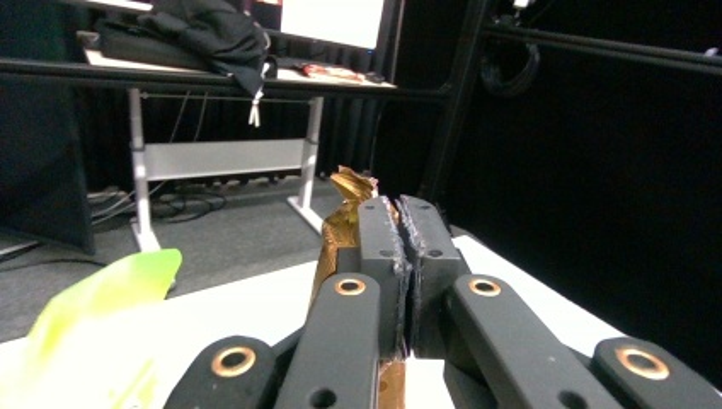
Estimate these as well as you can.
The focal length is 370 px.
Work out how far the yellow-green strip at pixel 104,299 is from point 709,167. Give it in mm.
About 1256 millimetres.
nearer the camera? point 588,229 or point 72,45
Point 72,45.
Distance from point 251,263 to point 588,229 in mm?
About 1210 millimetres.
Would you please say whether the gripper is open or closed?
Closed
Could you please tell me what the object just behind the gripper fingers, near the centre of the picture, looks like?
A crinkled, shiny gold-brown item
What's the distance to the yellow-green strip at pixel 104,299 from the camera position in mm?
About 131 millimetres.
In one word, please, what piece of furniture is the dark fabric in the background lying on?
Desk
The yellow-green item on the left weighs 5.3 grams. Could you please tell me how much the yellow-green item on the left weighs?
The yellow-green item weighs 5.3 grams.
